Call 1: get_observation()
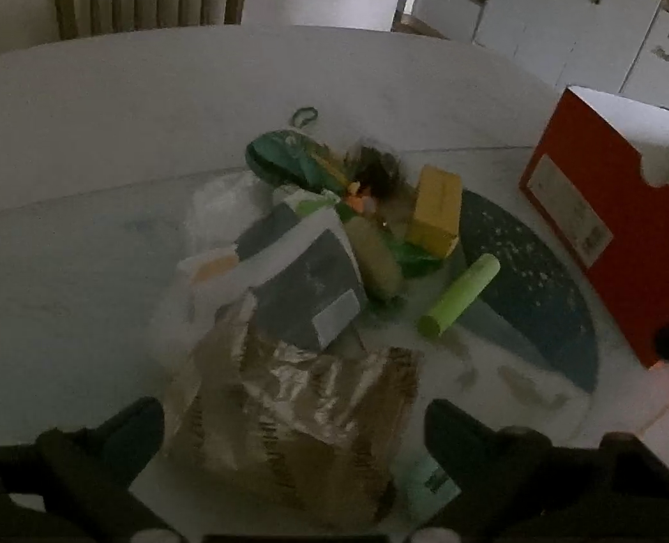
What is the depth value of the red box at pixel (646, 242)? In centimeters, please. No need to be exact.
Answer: 28 cm.
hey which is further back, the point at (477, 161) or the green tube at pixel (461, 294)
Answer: The point at (477, 161).
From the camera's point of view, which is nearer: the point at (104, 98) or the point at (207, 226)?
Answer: The point at (207, 226).
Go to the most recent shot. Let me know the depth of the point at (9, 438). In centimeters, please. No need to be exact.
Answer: 17 cm.
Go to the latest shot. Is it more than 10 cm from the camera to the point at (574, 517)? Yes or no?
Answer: No.
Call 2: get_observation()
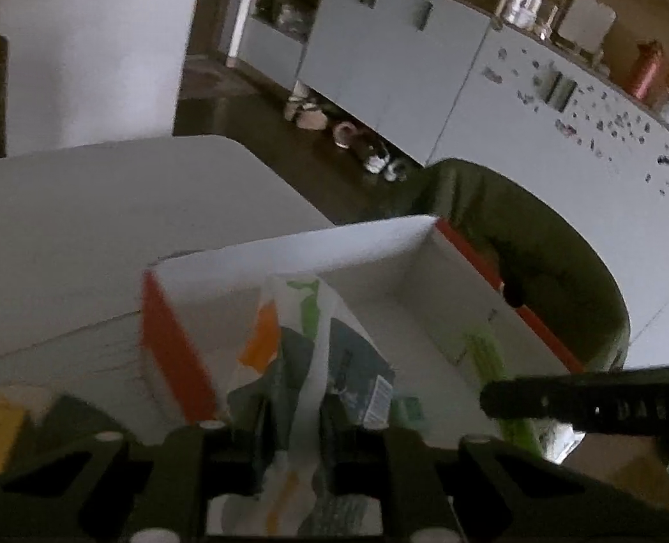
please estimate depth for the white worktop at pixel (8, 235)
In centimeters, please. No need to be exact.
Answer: 37 cm.
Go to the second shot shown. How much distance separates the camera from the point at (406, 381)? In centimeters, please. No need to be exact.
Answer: 40 cm.
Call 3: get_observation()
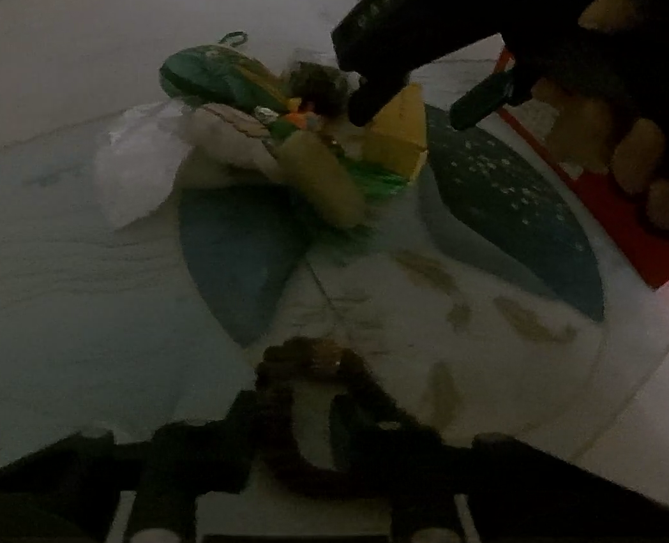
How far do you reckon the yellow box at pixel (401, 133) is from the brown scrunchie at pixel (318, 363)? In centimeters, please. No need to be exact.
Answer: 13 cm.
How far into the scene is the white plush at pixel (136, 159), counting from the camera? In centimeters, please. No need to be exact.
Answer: 18 cm.
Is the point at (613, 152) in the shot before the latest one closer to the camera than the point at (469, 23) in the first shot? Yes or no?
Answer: Yes.
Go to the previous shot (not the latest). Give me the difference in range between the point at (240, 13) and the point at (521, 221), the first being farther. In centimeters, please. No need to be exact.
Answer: 186 cm.
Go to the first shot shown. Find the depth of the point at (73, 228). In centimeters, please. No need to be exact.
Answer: 26 cm.
